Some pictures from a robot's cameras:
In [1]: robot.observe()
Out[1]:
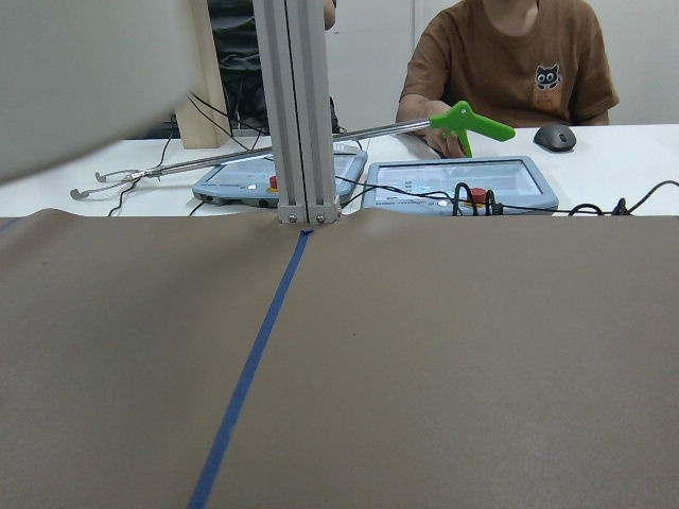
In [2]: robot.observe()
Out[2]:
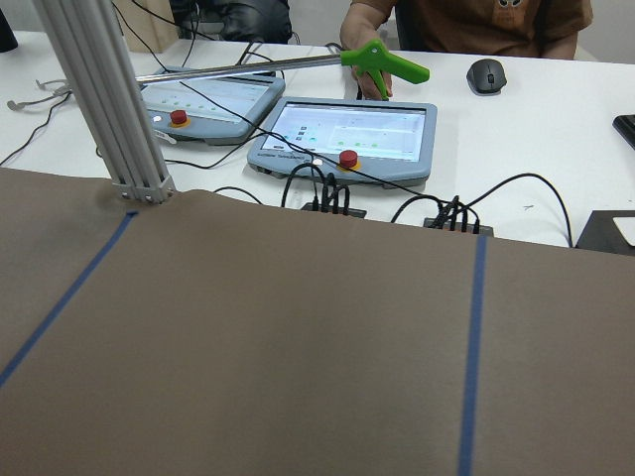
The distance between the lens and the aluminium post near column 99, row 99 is 46.7cm.
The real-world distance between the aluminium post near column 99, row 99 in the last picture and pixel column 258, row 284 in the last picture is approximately 24.8cm.
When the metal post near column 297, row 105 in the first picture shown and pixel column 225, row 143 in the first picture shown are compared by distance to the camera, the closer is the metal post near column 297, row 105 in the first picture shown.
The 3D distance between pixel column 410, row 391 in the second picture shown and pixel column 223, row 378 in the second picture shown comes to 15.8cm.
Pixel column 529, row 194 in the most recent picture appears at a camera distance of 69.2cm.
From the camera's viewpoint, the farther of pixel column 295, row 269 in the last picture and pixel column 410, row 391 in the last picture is pixel column 295, row 269 in the last picture.
